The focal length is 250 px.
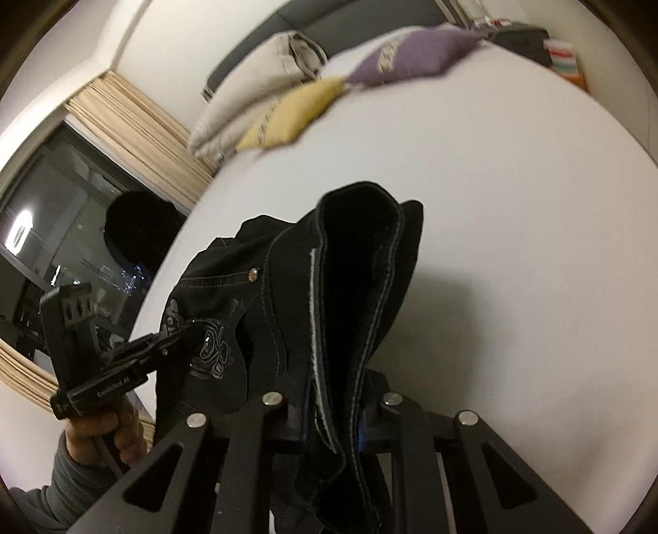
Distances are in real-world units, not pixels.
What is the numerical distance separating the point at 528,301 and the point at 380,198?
0.163 m

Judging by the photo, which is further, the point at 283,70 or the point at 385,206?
the point at 283,70

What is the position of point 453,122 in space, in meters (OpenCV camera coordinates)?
(0.206, -0.270, 0.320)

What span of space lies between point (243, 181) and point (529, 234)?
0.906 metres

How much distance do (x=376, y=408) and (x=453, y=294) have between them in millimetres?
163

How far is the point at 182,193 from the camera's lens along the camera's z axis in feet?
6.383

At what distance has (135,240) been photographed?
1478 millimetres

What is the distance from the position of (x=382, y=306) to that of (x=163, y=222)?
198.4 cm

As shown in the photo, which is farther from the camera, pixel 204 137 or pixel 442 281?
pixel 204 137

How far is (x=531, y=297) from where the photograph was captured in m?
0.158

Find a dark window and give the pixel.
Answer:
(61, 255)

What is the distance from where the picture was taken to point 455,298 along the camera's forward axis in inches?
8.03

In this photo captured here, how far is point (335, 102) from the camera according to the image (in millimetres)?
743

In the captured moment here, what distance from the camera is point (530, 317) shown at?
153mm

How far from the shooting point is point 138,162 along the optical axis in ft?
5.312

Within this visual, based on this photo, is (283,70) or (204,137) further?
(204,137)

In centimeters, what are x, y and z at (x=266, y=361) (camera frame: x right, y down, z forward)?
(-4.4, 5.3, 16.8)

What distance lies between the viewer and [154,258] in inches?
62.23
